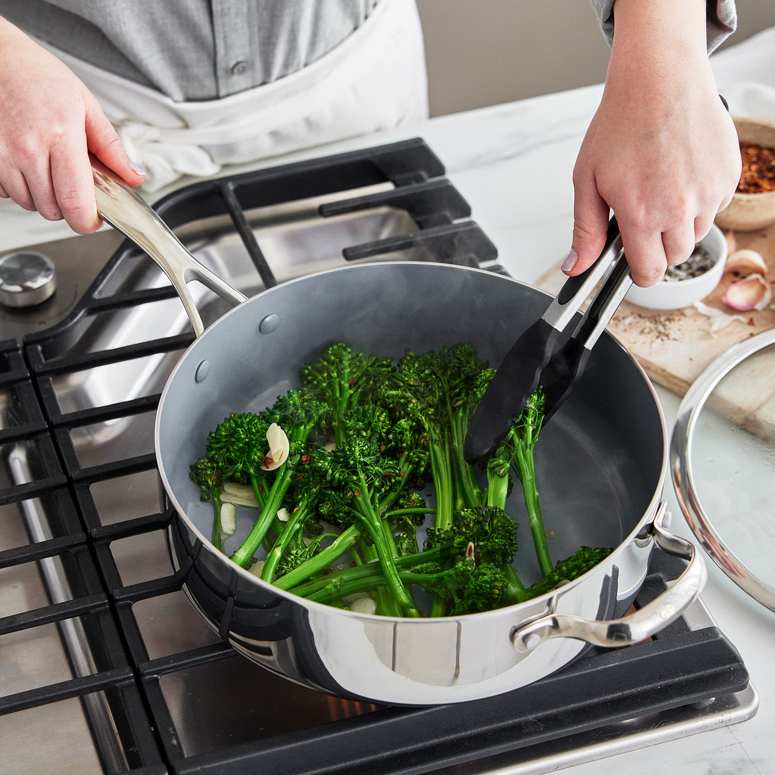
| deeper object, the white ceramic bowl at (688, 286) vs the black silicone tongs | the white ceramic bowl |
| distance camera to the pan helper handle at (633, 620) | 0.493 m |
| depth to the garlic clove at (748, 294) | 0.742 m |
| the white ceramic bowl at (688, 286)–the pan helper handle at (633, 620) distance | 0.290 m |
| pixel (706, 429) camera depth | 0.671 m |
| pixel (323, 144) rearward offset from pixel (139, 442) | 0.171 m |
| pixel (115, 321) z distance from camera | 0.741 m |
